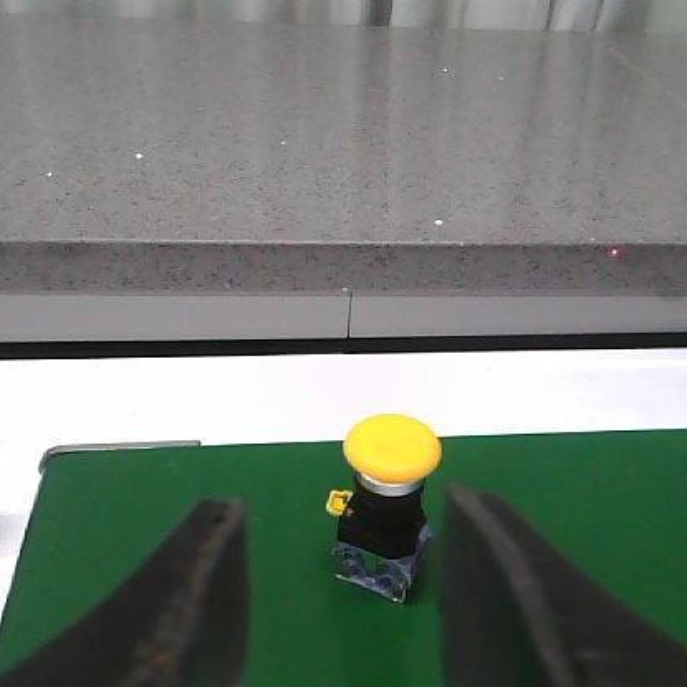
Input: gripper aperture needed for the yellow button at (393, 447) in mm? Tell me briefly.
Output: A grasp on the yellow button at (393, 447) requires a jaw opening of about 38 millimeters.
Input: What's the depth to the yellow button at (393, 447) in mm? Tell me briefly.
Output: The yellow button at (393, 447) is at a depth of 322 millimeters.
